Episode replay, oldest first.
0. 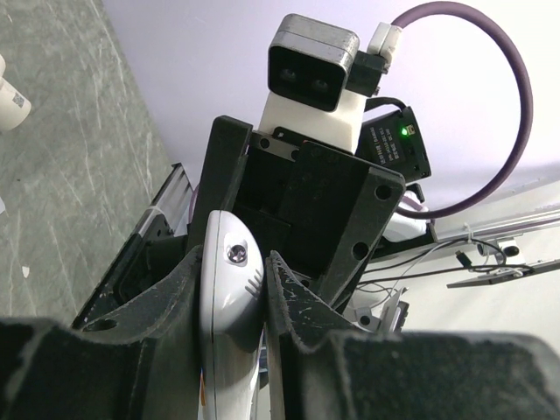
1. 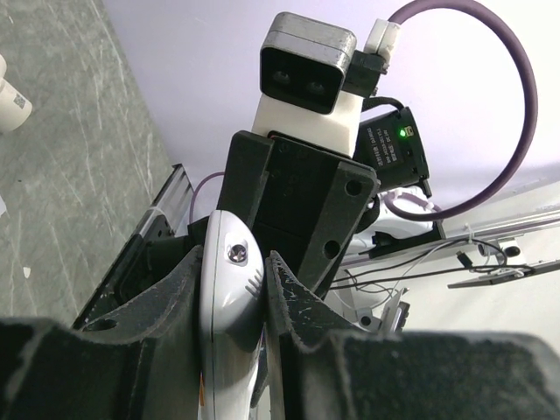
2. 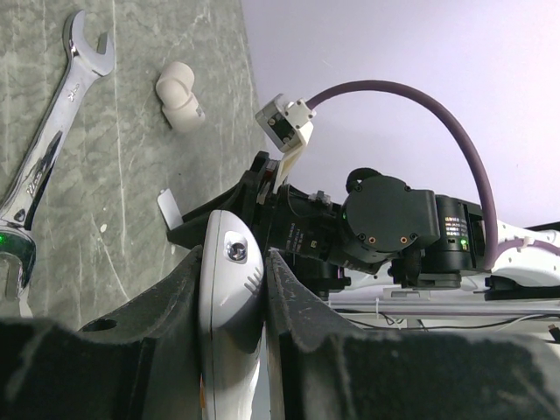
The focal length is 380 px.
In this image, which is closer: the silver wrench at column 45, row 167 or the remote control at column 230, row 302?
Should be the remote control.
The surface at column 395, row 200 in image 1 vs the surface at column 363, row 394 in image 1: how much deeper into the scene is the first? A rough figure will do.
Approximately 401 millimeters.
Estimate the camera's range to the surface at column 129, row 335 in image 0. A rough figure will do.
Somewhere near 67 millimeters.
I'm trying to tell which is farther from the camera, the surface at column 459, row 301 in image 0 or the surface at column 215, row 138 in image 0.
The more distant is the surface at column 459, row 301 in image 0.
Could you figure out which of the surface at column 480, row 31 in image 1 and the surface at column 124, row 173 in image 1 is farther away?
The surface at column 480, row 31 in image 1.
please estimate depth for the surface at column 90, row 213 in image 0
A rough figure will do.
Its depth is about 429 millimeters.
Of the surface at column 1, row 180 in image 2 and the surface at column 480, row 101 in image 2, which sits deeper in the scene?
The more distant is the surface at column 480, row 101 in image 2.
